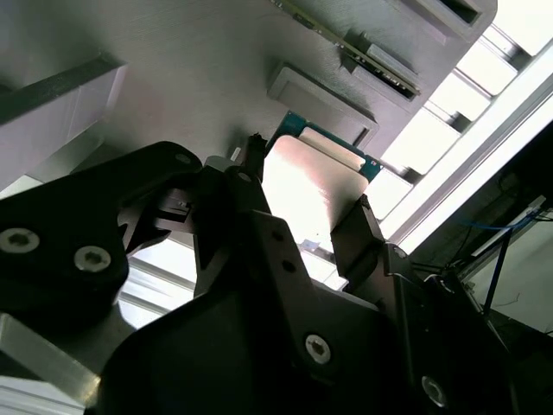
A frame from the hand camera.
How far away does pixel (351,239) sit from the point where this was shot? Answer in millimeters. 142 millimeters from the camera.
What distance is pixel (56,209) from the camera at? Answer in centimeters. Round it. 7 centimeters, roughly.
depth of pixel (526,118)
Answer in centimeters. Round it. 19 centimeters from the camera.
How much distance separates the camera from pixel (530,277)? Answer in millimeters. The depth is 1157 millimeters.
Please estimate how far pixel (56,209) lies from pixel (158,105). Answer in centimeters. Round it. Somewhere around 12 centimeters.
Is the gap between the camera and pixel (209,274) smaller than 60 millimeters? No.
